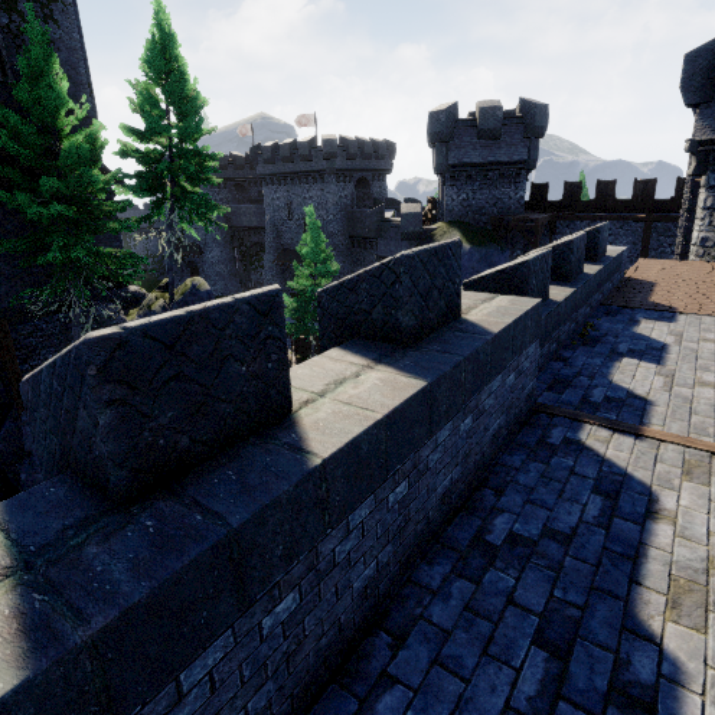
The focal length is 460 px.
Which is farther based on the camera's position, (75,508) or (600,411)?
(600,411)

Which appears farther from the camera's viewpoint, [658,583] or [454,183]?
[454,183]

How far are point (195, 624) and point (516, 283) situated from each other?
709 cm

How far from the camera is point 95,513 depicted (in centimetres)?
258

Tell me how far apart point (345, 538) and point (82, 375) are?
200 cm

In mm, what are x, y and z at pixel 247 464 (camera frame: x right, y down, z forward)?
(-689, 653, 2943)

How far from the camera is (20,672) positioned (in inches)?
70.0

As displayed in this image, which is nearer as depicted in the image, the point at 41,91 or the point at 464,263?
the point at 41,91

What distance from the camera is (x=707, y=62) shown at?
16039 millimetres

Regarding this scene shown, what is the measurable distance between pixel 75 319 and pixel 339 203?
30721mm

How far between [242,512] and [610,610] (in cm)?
316

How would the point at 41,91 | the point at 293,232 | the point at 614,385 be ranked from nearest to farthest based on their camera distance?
1. the point at 614,385
2. the point at 41,91
3. the point at 293,232

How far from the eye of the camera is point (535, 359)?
261 inches

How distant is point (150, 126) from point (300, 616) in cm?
2229

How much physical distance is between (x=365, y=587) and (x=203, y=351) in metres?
2.23

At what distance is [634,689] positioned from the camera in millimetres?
3312

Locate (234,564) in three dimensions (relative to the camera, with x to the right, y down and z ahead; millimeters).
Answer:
(-642, 1060, 2498)

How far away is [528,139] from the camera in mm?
26572

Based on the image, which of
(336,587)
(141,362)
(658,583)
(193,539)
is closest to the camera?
(193,539)

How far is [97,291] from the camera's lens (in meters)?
22.2

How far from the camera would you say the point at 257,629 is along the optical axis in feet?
9.01

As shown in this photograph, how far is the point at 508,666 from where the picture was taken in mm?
3490

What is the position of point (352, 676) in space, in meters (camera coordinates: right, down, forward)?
(-0.04, 2.24, 3.47)
